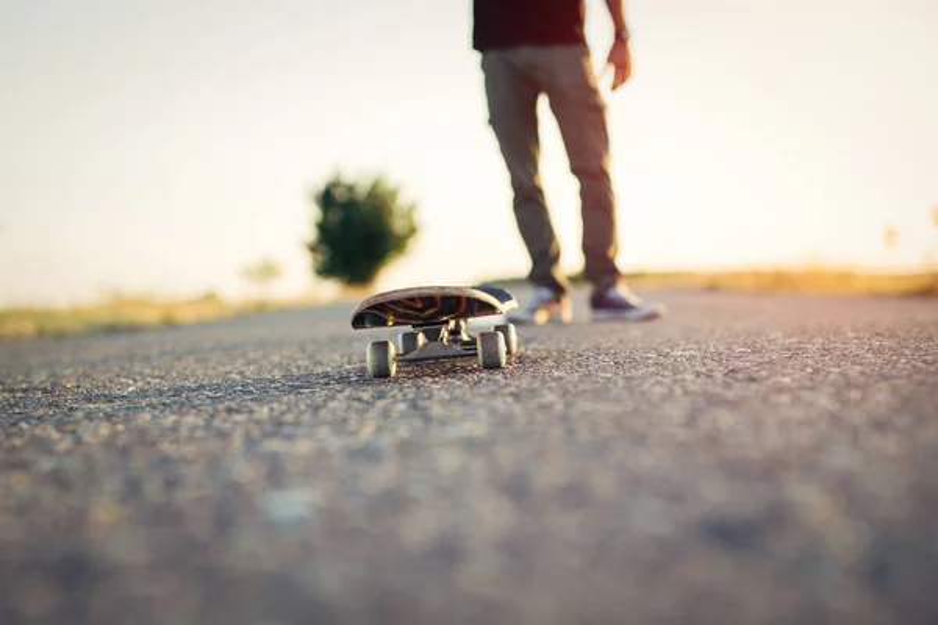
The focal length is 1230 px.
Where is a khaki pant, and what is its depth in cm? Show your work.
Pixel: (579, 142)
Edge pixels: (532, 49), (594, 286)
Span in the image = √((594 − 532)² + (286 − 49)²) = 245 px
True span ≈ 82.7 cm
Distance from the camera = focal length × true span / span in the image = 1230 × 82.7 / 245 = 415.2 cm
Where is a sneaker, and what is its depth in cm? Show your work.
Pixel: (622, 307)
Edge pixels: (590, 300), (663, 313)
Span in the image = √((663 − 590)² + (313 − 300)²) = 74 px
True span ≈ 26.0 cm
Distance from the camera = focal length × true span / span in the image = 1230 × 26.0 / 74 = 432.2 cm
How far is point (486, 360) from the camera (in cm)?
309.7
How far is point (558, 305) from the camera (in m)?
4.28
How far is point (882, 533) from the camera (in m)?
2.03
